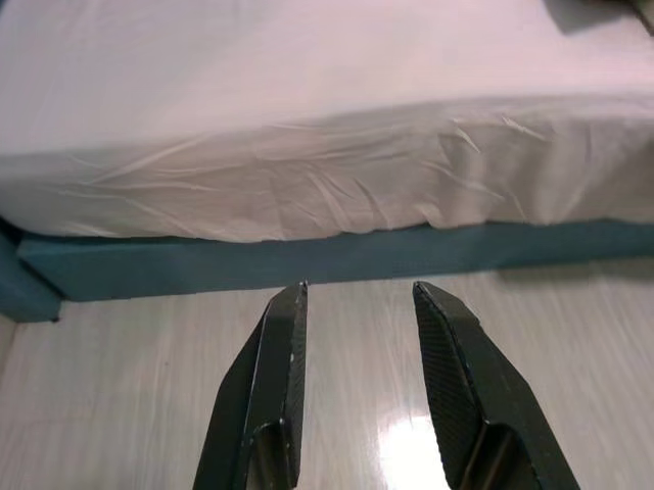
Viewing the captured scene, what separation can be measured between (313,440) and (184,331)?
31.5 centimetres

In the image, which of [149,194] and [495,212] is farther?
[495,212]

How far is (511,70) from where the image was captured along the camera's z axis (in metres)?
0.529

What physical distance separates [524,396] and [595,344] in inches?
33.92

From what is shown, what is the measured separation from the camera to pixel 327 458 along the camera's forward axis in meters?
0.667

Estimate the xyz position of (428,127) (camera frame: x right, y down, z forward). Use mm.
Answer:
(130, -146, 536)

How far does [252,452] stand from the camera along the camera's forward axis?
64mm

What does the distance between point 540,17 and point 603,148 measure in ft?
0.670

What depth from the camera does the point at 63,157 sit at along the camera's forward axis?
53.4cm

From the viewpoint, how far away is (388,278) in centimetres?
85.3

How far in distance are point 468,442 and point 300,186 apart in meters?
0.527

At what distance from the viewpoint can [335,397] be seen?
72.3cm

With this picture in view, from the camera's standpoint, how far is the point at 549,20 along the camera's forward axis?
1.913 ft

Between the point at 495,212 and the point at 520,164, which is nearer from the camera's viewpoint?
the point at 520,164

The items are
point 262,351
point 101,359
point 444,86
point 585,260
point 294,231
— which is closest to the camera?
point 262,351

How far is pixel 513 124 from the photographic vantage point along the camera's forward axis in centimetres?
54.1

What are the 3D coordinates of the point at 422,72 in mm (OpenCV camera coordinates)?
(122, -215, 534)

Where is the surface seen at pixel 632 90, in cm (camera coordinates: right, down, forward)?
(38.5, -19.0, 52.8)

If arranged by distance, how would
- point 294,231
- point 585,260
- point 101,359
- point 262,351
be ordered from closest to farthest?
point 262,351 → point 294,231 → point 101,359 → point 585,260

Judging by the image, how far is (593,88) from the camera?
20.67 inches

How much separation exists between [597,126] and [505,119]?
0.128 metres

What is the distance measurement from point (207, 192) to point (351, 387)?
414 millimetres
